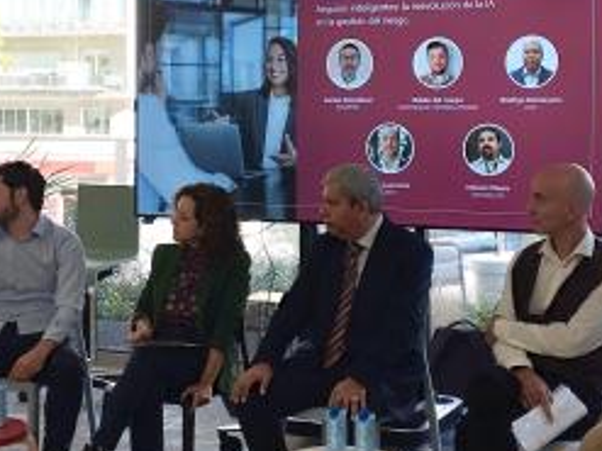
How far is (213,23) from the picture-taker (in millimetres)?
5736

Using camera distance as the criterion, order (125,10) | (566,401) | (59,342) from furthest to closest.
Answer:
(125,10) > (59,342) > (566,401)

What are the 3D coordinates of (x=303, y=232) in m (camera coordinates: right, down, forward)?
(0.01, 0.03, 5.65)

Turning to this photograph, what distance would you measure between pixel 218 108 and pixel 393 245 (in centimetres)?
157

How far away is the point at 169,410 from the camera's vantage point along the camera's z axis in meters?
6.45

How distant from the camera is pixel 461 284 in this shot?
639 centimetres

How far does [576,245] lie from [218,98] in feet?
6.59

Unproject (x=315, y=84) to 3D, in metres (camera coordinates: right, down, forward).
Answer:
(0.05, -0.52, 5.53)

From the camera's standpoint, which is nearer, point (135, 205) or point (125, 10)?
point (135, 205)

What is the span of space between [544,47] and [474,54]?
265 mm

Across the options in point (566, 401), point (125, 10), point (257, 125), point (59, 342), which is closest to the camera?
point (566, 401)

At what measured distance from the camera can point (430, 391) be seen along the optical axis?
4606 mm

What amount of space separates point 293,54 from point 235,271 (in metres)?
1.19

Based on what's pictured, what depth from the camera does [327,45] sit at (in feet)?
18.1

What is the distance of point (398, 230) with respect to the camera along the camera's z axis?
4.41m

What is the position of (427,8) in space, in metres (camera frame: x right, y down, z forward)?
(0.45, -0.77, 5.35)

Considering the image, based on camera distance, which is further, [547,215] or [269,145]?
[269,145]

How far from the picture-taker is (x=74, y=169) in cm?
744

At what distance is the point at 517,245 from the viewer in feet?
20.5

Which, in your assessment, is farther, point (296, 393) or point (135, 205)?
point (135, 205)

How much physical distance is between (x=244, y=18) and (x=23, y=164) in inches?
44.2

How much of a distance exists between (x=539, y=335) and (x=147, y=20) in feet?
8.14

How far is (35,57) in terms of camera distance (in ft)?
24.9
